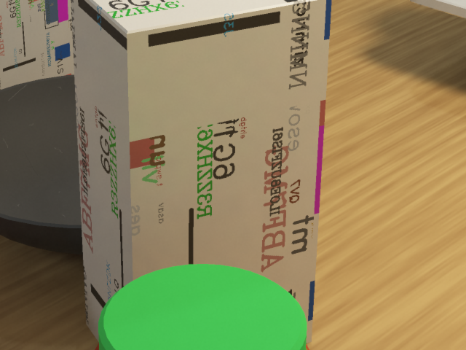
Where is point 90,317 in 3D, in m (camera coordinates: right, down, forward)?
(-0.068, 0.068, 0.601)

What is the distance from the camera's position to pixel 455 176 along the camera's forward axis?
2.454 ft

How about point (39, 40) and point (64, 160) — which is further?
point (39, 40)

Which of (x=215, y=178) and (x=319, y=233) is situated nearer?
(x=215, y=178)

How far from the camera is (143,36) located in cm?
48.2

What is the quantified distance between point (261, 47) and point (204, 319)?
12.2 centimetres

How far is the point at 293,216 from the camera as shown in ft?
1.84

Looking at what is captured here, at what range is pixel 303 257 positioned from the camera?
1.882 ft

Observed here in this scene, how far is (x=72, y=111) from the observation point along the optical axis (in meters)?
0.76

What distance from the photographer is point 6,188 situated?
711 millimetres

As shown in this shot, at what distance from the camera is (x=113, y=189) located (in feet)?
1.74

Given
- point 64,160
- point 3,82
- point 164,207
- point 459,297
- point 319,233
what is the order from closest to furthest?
1. point 164,207
2. point 459,297
3. point 319,233
4. point 64,160
5. point 3,82

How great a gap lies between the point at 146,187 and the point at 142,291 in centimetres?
6.3

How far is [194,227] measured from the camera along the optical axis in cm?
53.6

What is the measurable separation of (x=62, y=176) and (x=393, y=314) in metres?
0.22

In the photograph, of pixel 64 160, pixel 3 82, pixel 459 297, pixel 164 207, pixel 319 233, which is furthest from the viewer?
pixel 3 82

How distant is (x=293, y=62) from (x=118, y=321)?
140mm

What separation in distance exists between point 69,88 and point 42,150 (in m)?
0.04

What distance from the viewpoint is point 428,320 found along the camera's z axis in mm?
619

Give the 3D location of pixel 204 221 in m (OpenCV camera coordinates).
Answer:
(-0.012, 0.020, 0.537)

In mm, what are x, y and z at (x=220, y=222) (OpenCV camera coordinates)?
(-5, 21, 542)

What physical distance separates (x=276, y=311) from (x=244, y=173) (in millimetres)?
96

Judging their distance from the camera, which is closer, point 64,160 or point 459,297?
point 459,297
